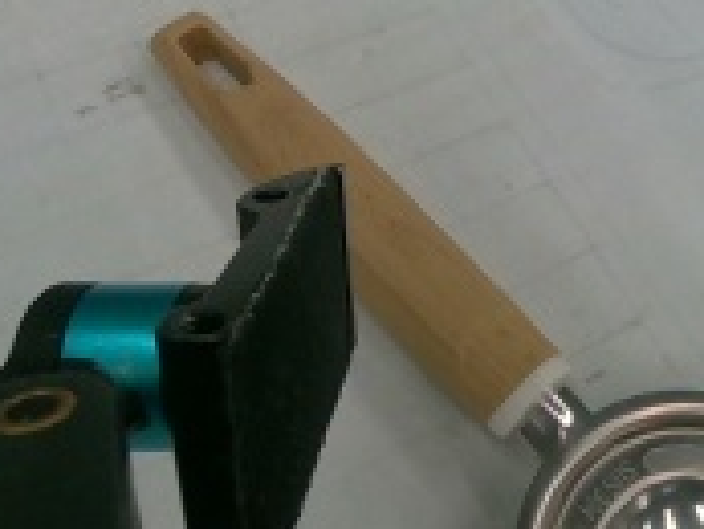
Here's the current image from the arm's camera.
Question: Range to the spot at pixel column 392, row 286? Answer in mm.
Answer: approx. 176 millimeters

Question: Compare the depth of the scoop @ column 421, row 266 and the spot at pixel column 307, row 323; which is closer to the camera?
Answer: the spot at pixel column 307, row 323

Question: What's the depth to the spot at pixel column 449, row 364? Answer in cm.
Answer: approx. 17.0 centimeters

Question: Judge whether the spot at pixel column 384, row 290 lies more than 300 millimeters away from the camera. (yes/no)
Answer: no

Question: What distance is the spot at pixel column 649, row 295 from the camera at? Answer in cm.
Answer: approx. 19.0 centimeters

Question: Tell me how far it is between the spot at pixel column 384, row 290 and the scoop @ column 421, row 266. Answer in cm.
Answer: approx. 0.9 centimeters

